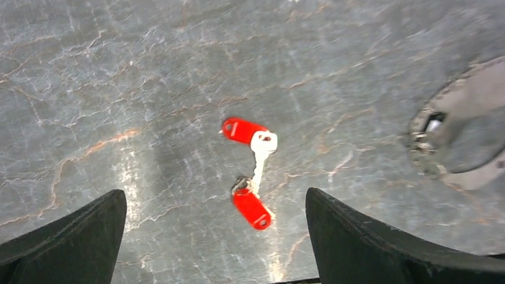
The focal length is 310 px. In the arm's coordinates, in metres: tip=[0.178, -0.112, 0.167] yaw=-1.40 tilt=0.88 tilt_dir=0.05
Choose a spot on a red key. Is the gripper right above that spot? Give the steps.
Red key: at (248, 204)
Going straight down, the gripper lands at: (194, 175)
Error right in the picture ≈ 0.054 m
Error up in the picture ≈ -0.030 m
Picture right, in the arm's axes = (cos(yaw), sin(yaw)) = (cos(-1.40), sin(-1.40)) = (0.170, -0.985)
Picture up, in the arm's axes = (-sin(yaw), cos(yaw)) = (0.985, 0.170)
Move = error right · picture right + error up · picture up = 0.054 · (0.170, -0.985) + (-0.030) · (0.985, 0.170) = (-0.020, -0.058) m
New position = tip + move = (0.178, -0.112) + (-0.020, -0.058) = (0.158, -0.170) m
Distance to move = √((-0.020)² + (-0.058)²) = 0.061 m
Lined up (within 0.02 m)? 0.061 ≥ 0.02, so no
